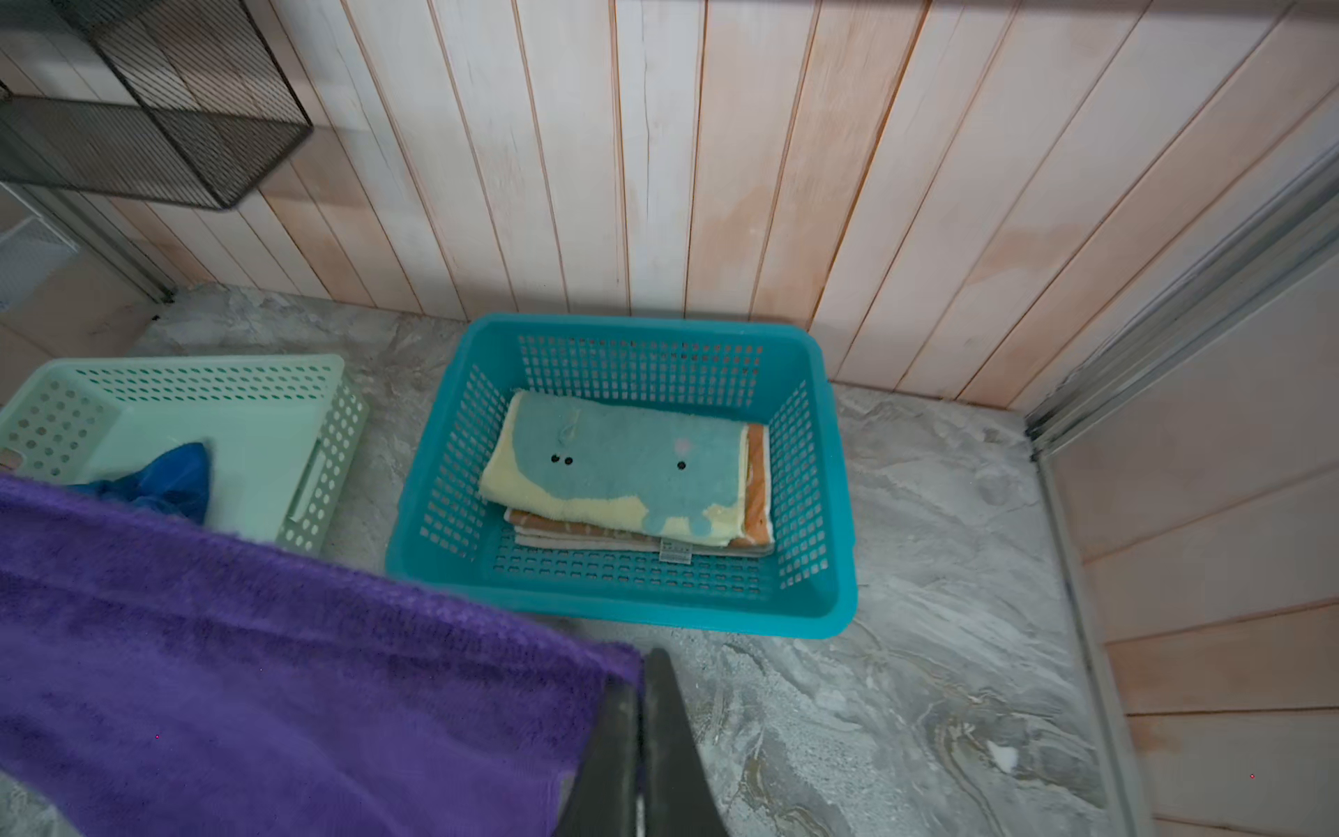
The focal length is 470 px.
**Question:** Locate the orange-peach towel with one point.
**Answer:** (757, 499)

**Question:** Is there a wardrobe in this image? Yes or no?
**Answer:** no

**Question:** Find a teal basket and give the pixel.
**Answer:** (630, 586)

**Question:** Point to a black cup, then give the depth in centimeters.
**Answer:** This photo doesn't show any black cup.

